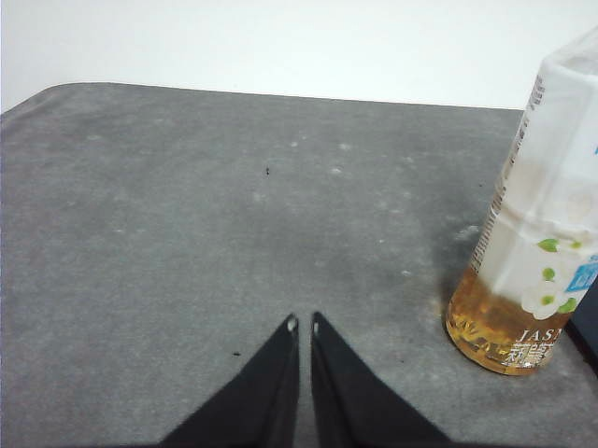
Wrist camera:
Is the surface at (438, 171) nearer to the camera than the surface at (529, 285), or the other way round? surface at (529, 285)
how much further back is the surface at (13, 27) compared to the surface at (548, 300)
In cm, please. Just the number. 40.4
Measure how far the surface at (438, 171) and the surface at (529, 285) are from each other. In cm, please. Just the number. 29.2
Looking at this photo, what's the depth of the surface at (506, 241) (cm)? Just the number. 21.5
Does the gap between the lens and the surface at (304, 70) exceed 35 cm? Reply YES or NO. YES
